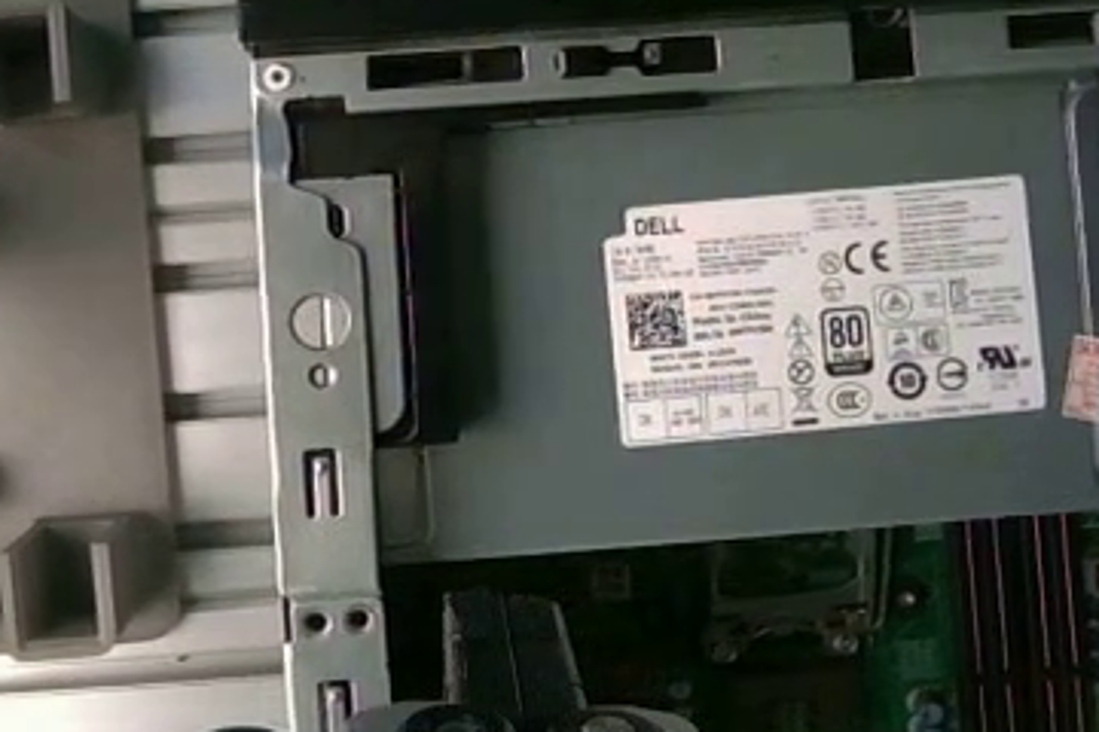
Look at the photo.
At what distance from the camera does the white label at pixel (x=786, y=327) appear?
8.5 in
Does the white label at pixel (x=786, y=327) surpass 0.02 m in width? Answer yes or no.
yes
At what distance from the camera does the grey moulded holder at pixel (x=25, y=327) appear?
14.4 in
